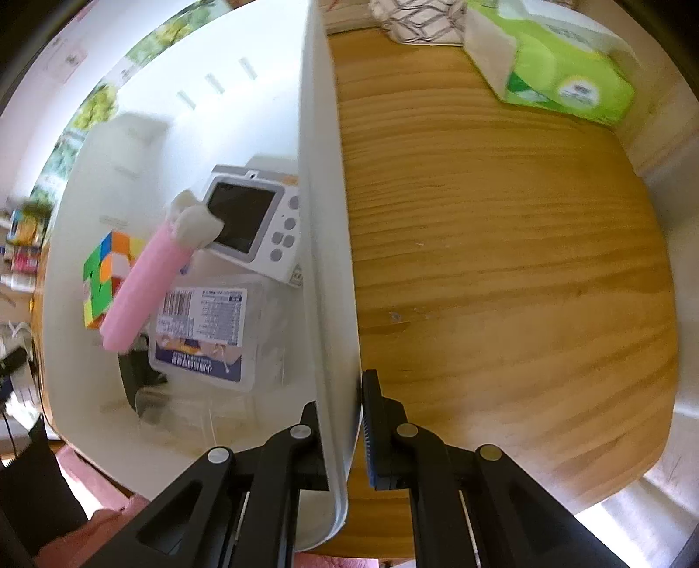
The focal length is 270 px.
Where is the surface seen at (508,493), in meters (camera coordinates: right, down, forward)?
(0.040, 0.047, 0.048)

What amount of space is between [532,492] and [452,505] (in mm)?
24

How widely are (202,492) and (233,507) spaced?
0.038ft

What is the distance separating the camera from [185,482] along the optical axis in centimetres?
5.2

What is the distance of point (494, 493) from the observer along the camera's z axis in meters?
0.05

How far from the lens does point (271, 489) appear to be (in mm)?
54

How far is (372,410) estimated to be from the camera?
8.8cm

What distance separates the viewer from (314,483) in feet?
0.22

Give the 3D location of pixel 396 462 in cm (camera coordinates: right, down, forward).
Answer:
(1.3, 4.5, 6.9)

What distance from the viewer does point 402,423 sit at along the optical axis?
0.09 m

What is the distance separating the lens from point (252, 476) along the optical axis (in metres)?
0.06

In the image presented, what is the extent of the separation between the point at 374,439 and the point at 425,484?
0.03 m

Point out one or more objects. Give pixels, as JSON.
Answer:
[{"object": "clear labelled box", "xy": [205, 328]}, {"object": "green tissue pack", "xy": [559, 66]}, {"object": "colour cube", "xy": [107, 275]}]

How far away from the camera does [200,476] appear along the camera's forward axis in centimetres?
5.5
